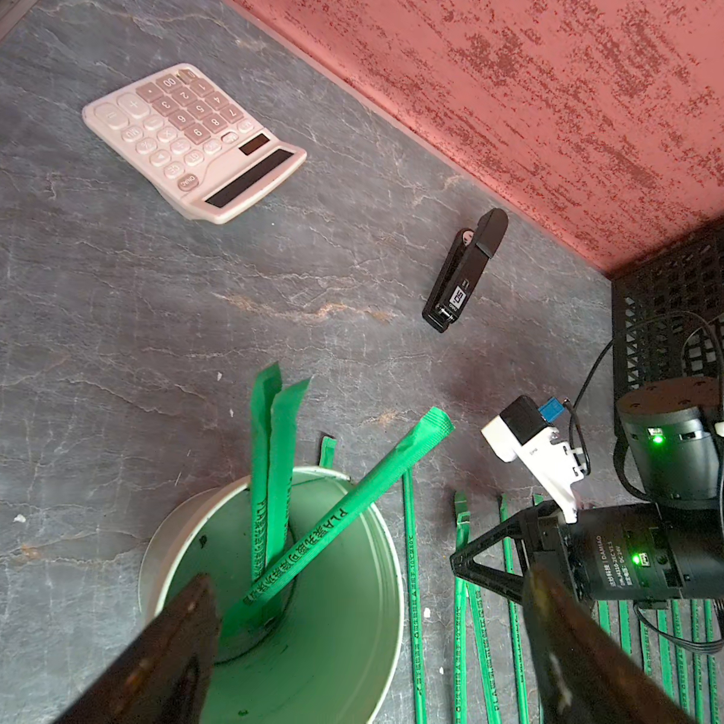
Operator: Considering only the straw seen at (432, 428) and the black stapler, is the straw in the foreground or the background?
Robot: The foreground
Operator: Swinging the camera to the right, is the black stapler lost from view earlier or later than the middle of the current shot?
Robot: Later
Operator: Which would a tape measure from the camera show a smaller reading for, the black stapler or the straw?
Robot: The straw
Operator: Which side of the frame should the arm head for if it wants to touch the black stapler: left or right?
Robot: Right
